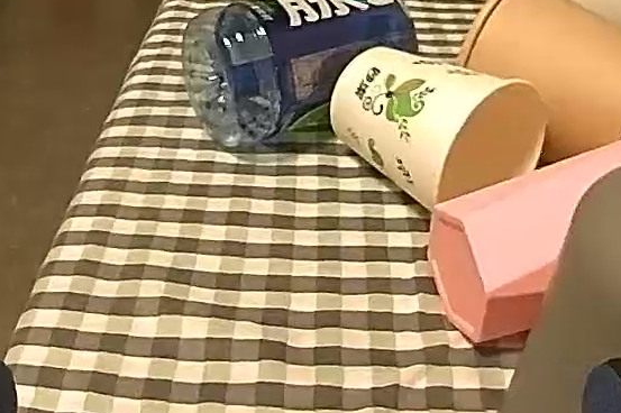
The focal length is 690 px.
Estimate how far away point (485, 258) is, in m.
0.223
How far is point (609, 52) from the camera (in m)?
0.291
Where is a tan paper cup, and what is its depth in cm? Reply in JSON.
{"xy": [571, 71], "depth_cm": 29.4}
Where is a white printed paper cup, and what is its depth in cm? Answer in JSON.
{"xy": [436, 121], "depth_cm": 26.9}
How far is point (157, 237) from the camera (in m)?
0.294
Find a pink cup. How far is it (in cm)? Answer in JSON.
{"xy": [520, 250], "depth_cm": 22.3}
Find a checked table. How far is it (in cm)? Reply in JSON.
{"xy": [279, 295], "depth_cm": 26.8}
